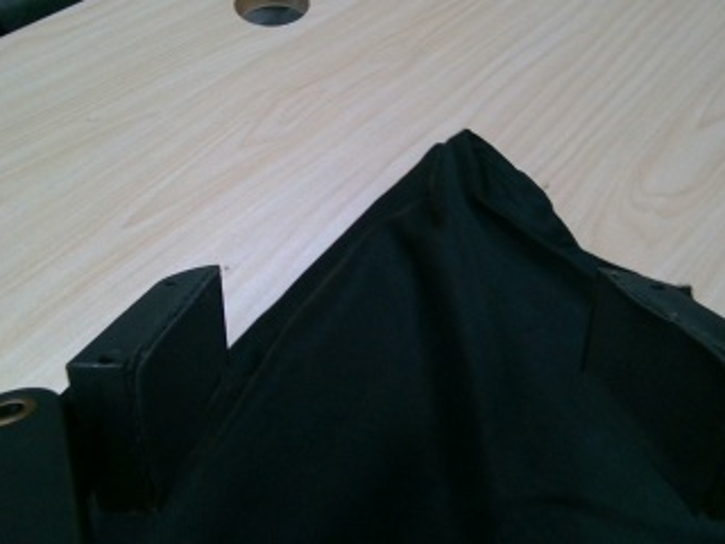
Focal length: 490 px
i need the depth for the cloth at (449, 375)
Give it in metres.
approximately 0.204 m
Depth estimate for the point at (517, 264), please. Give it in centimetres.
approximately 23.5 cm
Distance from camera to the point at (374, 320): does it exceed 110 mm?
yes
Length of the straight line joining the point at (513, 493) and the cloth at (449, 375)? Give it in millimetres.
approximately 49 mm
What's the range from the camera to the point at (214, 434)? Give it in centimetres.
approximately 18.9 cm
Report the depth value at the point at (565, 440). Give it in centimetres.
approximately 19.5 cm
